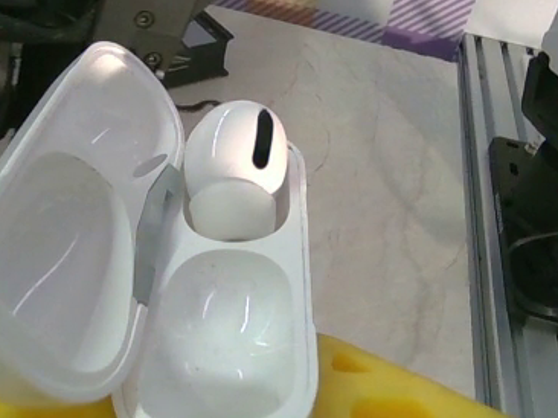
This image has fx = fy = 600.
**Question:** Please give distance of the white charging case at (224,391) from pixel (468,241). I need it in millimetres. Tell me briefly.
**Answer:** 420 mm or so.

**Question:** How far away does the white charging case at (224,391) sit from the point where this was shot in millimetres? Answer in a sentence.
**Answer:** The white charging case at (224,391) sits about 65 mm away.

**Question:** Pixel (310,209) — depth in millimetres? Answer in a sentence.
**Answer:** I'd estimate 451 mm.

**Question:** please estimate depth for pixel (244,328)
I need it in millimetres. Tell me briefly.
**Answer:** About 70 mm.

